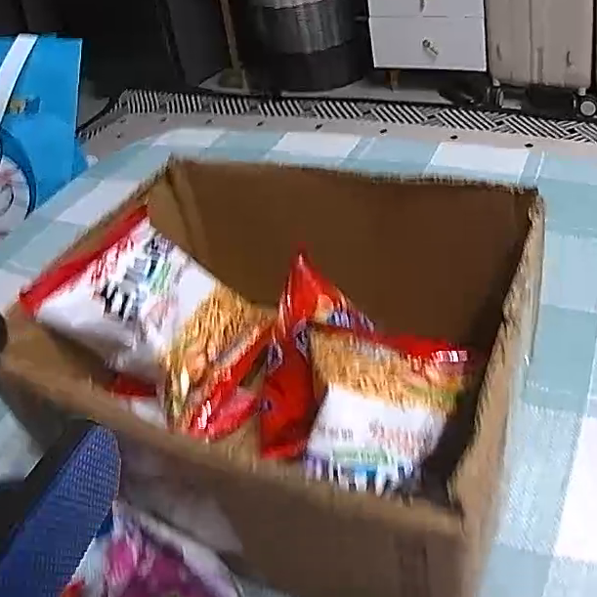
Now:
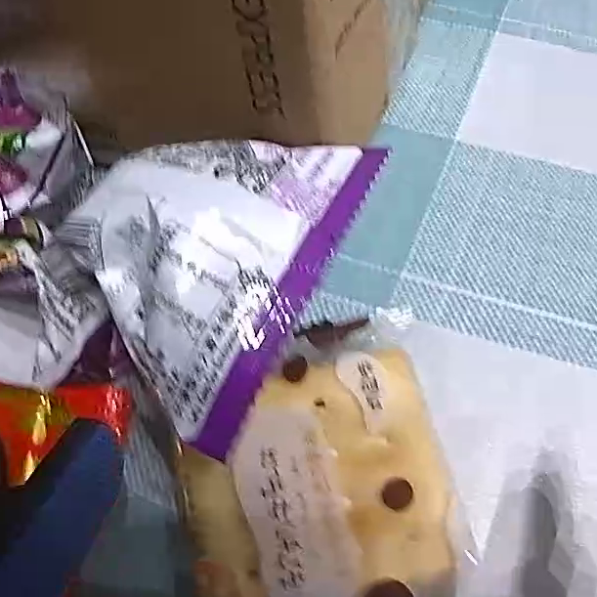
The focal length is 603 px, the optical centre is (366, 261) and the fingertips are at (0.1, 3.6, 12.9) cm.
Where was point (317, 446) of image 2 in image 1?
out of view
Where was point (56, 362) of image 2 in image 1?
out of view
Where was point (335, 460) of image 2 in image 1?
out of view
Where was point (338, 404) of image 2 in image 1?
out of view
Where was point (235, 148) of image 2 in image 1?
out of view
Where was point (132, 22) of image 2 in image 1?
[297, 545]
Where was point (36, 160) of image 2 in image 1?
out of view
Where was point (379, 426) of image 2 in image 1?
out of view
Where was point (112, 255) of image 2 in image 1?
out of view
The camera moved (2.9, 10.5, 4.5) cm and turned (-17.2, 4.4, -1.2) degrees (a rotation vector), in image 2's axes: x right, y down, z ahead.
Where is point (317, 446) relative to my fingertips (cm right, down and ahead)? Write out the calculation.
Match in image 1: out of view, so can't triangulate
Depth ≈ 14.4 cm
Right of the camera ≈ -1.2 cm
Down from the camera ≈ 4.6 cm
From the fingertips = (right, down, depth) − fingertips = (-1.2, 4.6, 14.4) − (0.1, 3.6, 12.9) = (-1.3, 1.0, 1.5) cm
If I closed now, would that point be between the fingertips? maybe
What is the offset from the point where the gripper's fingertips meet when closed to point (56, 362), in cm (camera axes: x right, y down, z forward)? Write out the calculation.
Match in image 1: out of view, so can't triangulate
Depth ≈ 15.6 cm
Right of the camera ≈ -9.0 cm
Down from the camera ≈ 2.9 cm
From the fingertips = (right, down, depth) − fingertips = (-9.0, 2.9, 15.6) − (0.1, 3.6, 12.9) = (-9.1, -0.7, 2.7) cm
If I closed now, would that point be between the fingertips? no
